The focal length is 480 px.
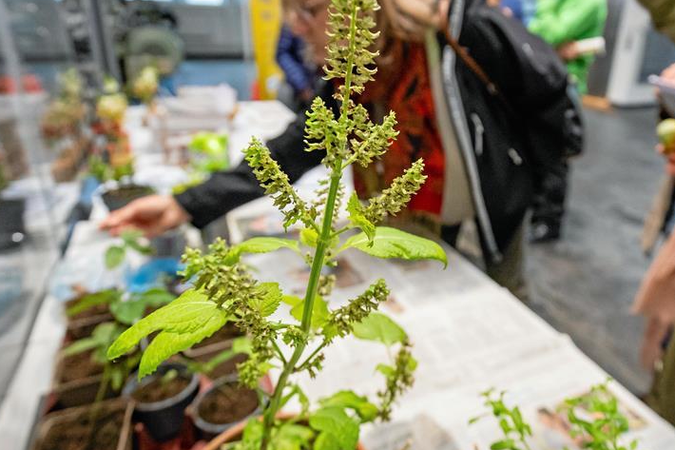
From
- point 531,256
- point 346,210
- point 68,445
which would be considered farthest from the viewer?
point 531,256

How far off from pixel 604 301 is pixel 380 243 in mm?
2215

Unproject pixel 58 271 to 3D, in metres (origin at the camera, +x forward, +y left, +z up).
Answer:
(1.23, 0.62, -0.10)

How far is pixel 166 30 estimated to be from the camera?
3726 mm

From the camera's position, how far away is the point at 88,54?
2306 mm

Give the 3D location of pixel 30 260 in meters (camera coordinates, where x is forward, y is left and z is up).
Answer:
(1.42, 0.78, -0.08)

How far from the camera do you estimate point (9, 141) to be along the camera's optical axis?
1557 mm

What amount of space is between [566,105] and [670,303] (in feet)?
1.73

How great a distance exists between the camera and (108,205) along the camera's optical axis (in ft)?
4.66

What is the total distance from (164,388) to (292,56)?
2294 millimetres

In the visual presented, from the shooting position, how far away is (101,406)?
0.77 m

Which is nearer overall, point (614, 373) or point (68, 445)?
point (68, 445)

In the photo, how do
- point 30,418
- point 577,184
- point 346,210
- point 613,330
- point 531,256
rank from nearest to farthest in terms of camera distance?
point 346,210 → point 30,418 → point 613,330 → point 531,256 → point 577,184

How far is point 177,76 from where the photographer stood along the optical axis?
4.32m

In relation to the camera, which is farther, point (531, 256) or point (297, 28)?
point (531, 256)

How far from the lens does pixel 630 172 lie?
3.68 meters

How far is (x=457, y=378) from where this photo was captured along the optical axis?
2.72 feet

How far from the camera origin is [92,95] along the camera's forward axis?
228cm

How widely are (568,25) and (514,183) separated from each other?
169 centimetres

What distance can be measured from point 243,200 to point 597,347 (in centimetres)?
160

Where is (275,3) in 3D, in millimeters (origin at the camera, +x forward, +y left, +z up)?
(3432, 431, 1597)

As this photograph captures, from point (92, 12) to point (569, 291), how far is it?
9.40ft

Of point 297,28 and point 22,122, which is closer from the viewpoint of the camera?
point 297,28
